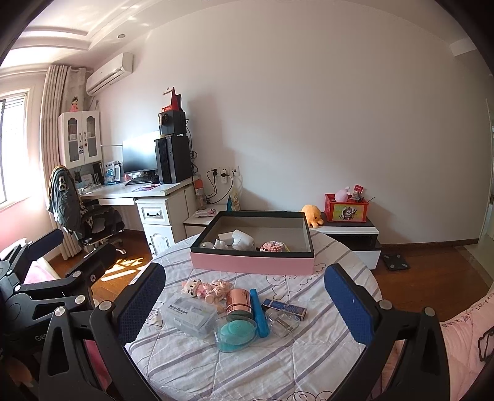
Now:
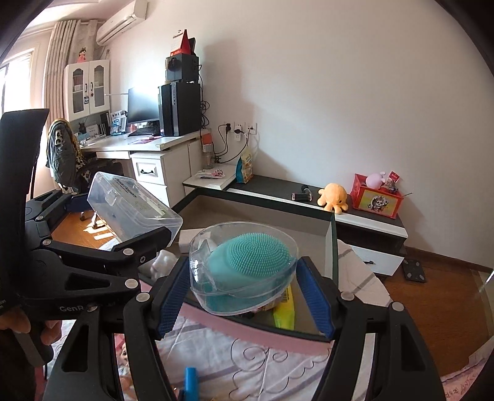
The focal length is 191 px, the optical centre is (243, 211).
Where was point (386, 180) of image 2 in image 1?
[351, 193]
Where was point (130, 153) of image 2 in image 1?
[135, 199]
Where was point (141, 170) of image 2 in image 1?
[147, 214]
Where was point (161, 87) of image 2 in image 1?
[157, 140]
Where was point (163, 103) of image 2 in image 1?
[160, 154]
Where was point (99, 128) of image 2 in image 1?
[93, 178]
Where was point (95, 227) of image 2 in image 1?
hidden
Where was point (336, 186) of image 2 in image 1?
[310, 206]
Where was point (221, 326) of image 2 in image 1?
[259, 265]
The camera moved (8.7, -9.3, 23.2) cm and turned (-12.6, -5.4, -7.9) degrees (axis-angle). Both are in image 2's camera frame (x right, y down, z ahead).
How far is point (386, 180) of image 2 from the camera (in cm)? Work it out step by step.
Same point in image 1: (351, 193)
Lens distortion: too large to triangulate
Depth ≈ 98.5 cm
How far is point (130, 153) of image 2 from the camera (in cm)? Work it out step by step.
Same point in image 1: (135, 199)
Lens distortion: too large to triangulate
Depth ≈ 106.4 cm
